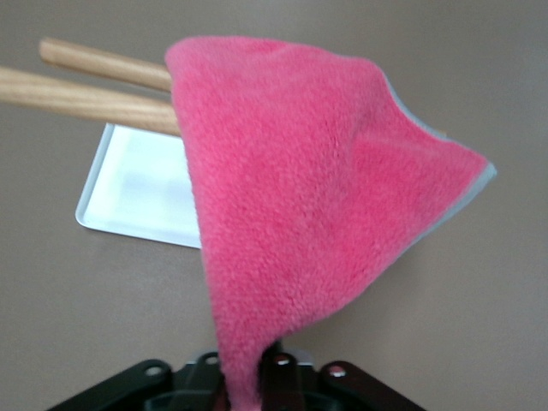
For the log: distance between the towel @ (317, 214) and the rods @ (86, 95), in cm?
approx. 10.6 cm
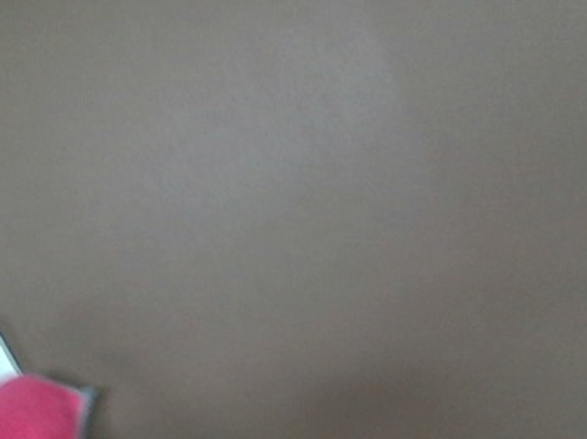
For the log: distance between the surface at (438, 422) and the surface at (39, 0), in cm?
approx. 46.7 cm
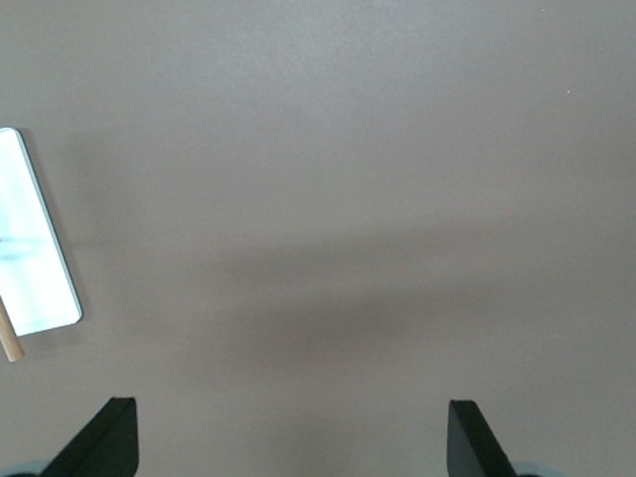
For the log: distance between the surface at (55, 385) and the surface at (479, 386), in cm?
approx. 52.8 cm
